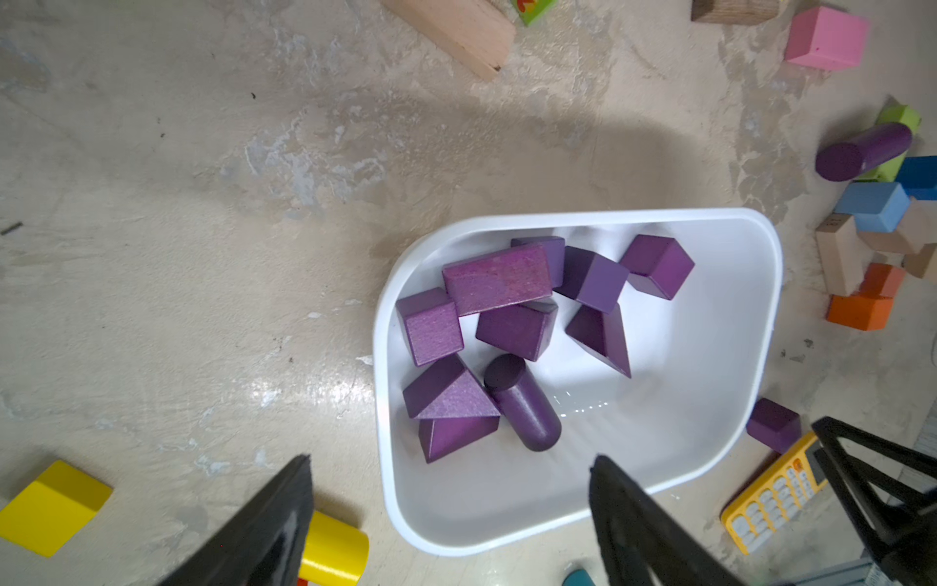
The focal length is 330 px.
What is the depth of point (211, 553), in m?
0.063
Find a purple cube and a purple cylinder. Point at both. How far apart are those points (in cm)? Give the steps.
Purple cube: at (659, 263), depth ≈ 20.8 cm
Purple cylinder: at (522, 401), depth ≈ 20.1 cm
Difference across the image ≈ 11.9 cm
Depth difference = 20.8 − 20.1 = 0.7 cm
Straight-line distance = √(difference across the image² + depth difference²) = √(11.9² + 0.7²) = 11.9 cm
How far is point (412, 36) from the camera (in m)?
0.169
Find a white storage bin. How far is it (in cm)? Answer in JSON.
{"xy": [665, 420], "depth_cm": 25.1}
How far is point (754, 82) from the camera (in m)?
0.237
